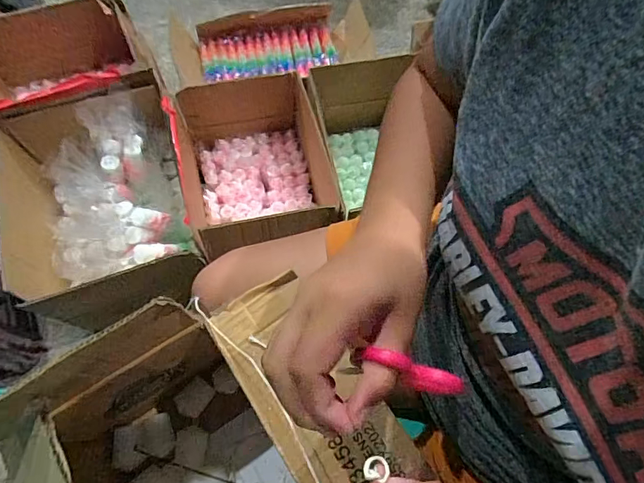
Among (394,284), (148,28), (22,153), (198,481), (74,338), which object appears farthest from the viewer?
(148,28)

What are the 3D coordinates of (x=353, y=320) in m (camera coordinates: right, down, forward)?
(0.016, 0.039, 0.215)

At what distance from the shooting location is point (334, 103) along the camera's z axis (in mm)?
1003

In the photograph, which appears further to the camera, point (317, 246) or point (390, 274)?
point (317, 246)

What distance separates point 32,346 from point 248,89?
721 millimetres

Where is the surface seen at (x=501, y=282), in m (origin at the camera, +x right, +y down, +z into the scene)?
(0.100, 0.023, 0.238)

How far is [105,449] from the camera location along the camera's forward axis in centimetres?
50.5

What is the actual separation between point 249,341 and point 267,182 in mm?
643

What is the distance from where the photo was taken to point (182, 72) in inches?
48.40

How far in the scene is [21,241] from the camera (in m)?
0.813

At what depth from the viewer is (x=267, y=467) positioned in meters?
0.543

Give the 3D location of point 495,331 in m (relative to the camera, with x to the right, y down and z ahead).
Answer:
(0.099, 0.051, 0.246)

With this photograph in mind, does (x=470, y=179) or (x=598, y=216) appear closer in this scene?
(x=598, y=216)

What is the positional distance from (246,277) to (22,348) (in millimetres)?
689

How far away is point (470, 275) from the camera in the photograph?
0.831ft

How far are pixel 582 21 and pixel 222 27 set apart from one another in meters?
1.021

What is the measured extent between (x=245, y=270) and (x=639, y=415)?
419mm

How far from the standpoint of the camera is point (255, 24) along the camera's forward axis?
3.465 ft

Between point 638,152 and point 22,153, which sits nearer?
point 638,152

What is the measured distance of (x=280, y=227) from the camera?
0.768 metres

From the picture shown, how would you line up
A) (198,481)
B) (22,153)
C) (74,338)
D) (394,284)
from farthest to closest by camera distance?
(74,338) > (22,153) > (198,481) > (394,284)

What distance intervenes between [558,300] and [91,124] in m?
0.890

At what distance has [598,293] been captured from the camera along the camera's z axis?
0.202m
